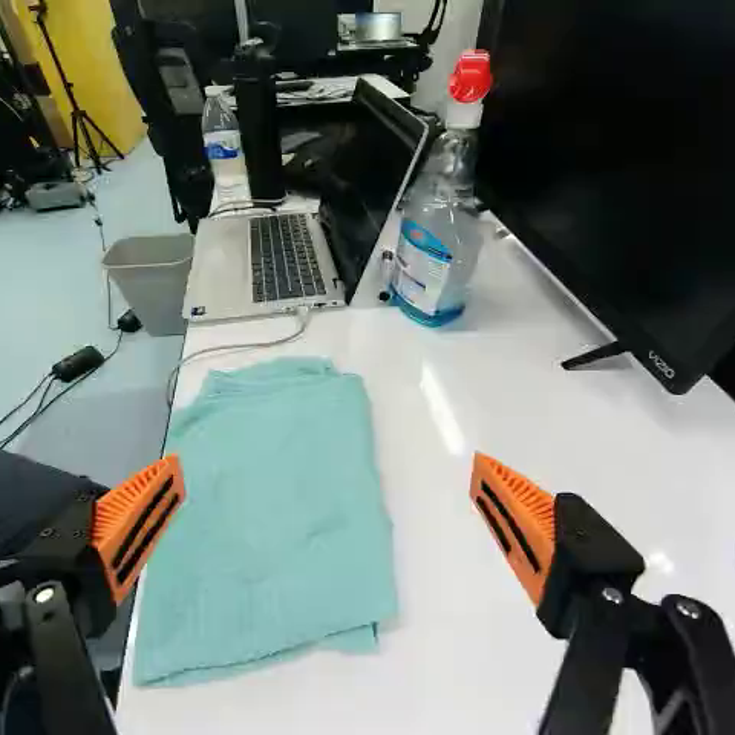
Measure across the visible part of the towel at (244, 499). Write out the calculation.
True size ≈ 26.6 cm
Edges: (222, 371), (272, 658)
Apparent size = √((272 − 222)² + (658 − 371)²) = 291 px
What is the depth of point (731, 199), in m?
0.268
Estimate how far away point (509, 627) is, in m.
0.249
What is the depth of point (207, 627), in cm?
24.7
